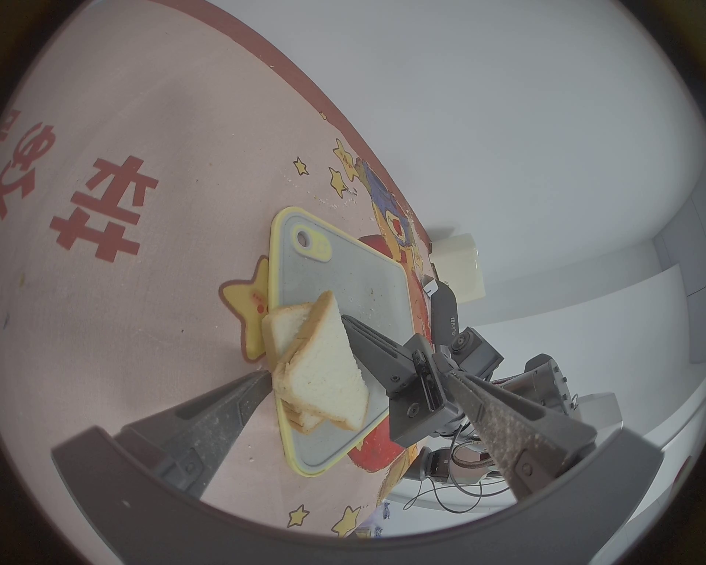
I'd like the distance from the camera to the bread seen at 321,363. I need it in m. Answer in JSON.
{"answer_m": 0.102}
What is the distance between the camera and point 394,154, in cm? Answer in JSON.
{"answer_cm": 38.7}
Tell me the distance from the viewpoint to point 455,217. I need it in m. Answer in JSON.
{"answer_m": 0.609}
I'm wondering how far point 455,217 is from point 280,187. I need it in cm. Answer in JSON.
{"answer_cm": 64.4}
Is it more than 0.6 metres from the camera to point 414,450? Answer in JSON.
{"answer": false}
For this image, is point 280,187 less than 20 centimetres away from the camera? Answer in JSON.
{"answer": true}
